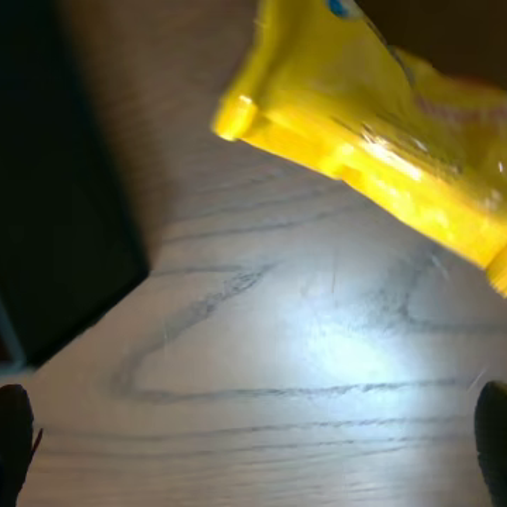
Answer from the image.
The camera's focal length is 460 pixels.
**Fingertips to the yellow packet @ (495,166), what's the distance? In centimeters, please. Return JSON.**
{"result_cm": 9.6}

